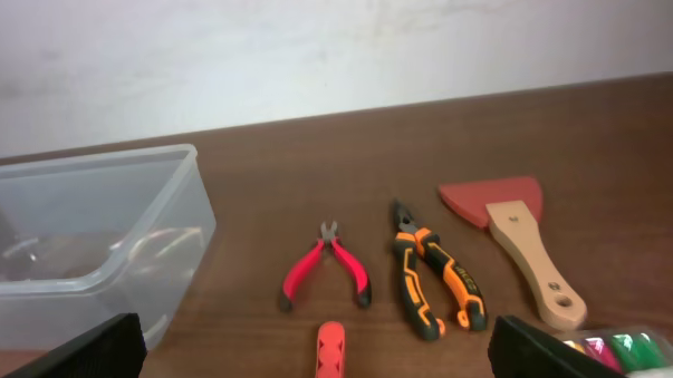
Which one is closer to the fingertips here, the red blade or the container @ (86, 228)?
A) the container
B) the red blade
B
Is the tan-handled implement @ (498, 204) less than 10 centimeters from the gripper's fingertips?
A) Yes
B) No
B
What's the fingertip-to-target distance if the target is the orange-and-black pliers @ (416, 240)?
A) 71.3 centimeters
B) 122.7 centimeters
C) 24.1 centimeters
D) 41.4 centimeters
C
